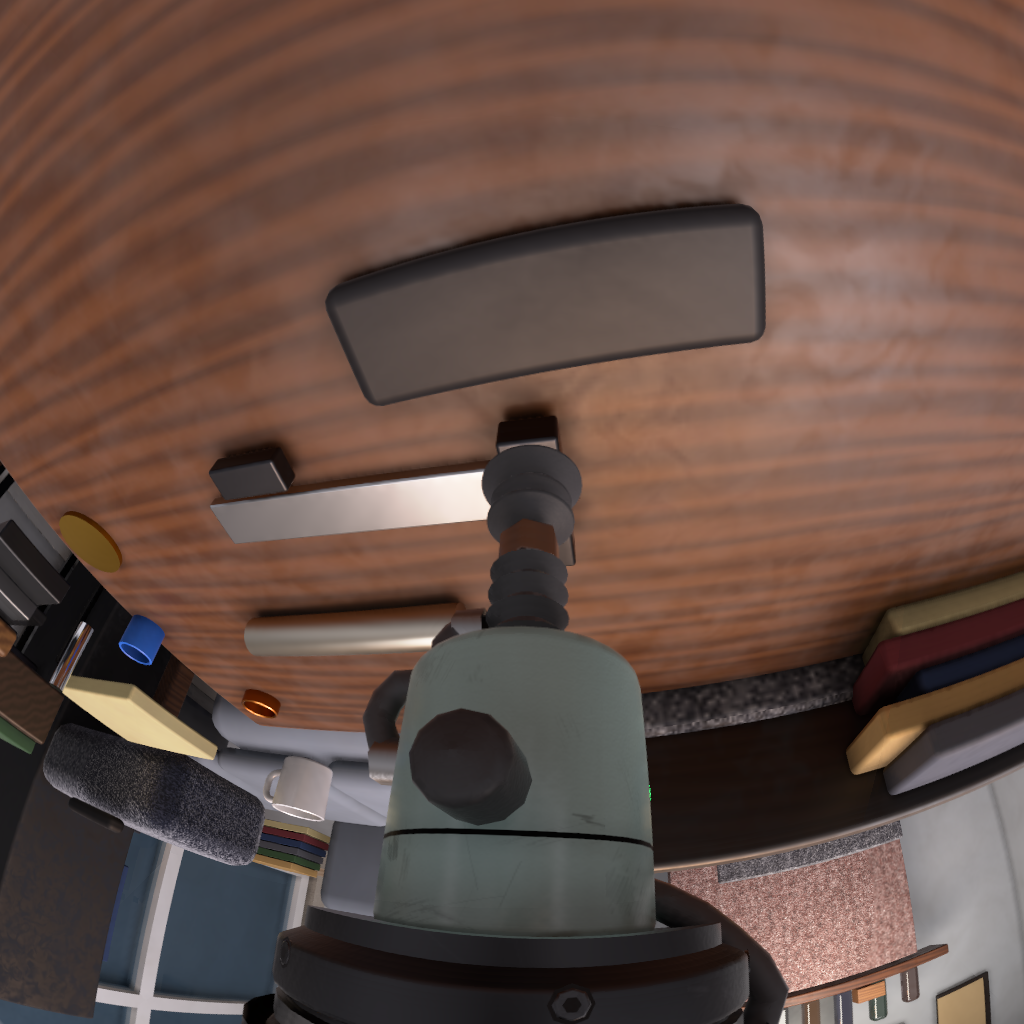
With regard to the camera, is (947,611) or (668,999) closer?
(668,999)

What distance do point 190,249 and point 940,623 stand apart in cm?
56.0

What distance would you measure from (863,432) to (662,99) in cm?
19.7

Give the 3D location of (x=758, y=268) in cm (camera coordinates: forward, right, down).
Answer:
(16.3, 9.5, -9.4)

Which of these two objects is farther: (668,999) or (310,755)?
(310,755)

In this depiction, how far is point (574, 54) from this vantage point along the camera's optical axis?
12.7cm

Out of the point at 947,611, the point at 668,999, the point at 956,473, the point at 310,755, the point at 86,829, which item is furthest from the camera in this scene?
the point at 310,755

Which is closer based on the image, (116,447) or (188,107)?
(188,107)

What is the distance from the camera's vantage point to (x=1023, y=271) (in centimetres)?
14.4

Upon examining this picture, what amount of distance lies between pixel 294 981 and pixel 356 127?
230 mm

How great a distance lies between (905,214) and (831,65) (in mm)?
74

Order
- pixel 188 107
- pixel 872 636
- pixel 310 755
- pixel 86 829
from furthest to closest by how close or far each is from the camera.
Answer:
pixel 310 755
pixel 86 829
pixel 872 636
pixel 188 107

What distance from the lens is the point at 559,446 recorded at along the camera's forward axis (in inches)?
8.68

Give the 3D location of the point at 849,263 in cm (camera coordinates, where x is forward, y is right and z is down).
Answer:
(16.9, 14.9, -11.0)

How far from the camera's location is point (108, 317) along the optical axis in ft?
0.648

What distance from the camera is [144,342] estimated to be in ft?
0.687

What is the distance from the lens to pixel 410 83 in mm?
136

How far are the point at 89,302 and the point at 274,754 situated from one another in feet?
5.120

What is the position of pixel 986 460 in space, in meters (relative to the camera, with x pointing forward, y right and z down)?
(0.227, 0.313, -0.034)

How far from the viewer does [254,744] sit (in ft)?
4.431

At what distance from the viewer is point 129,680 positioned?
1.083 meters

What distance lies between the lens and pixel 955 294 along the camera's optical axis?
16.5 cm
